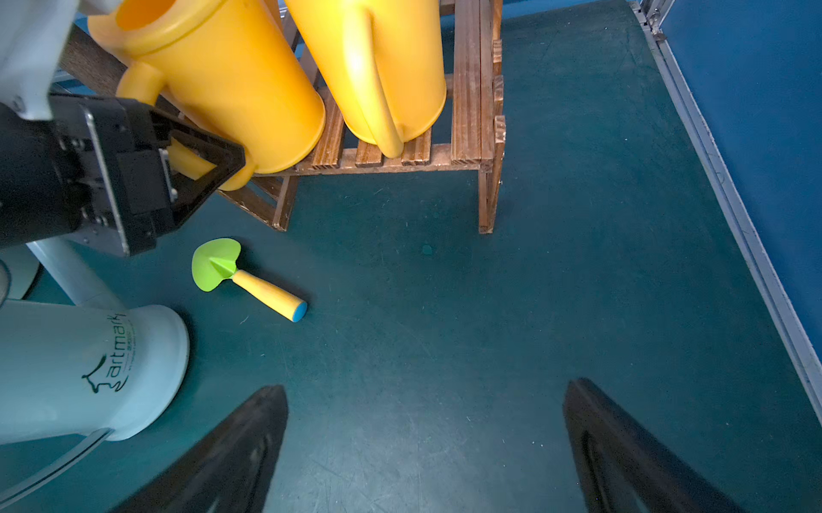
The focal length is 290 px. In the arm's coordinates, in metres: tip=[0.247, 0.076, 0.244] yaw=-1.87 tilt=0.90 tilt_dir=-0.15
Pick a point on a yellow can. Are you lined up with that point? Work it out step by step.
Yellow can: pixel (231, 75)
Going straight down, the gripper lands at: (451, 390)
Error right in the image: about -0.117 m
Error up in the image: about 0.170 m
Image right, in the arm's axes = (cos(yaw), sin(yaw)) = (cos(-1.87), sin(-1.87)) = (-0.295, -0.956)
Image up, in the arm's axes = (-sin(yaw), cos(yaw)) = (0.956, -0.295)
Move = error right * image right + error up * image up = -0.117 * (-0.295, -0.956) + 0.170 * (0.956, -0.295) = (0.197, 0.062) m
Goal = tip + move = (0.247, 0.076) + (0.197, 0.062) = (0.444, 0.138) m
Distance to move = sqrt(0.197^2 + 0.062^2) = 0.207 m
Lined up (within 0.02 m)? 0.207 >= 0.02, so no
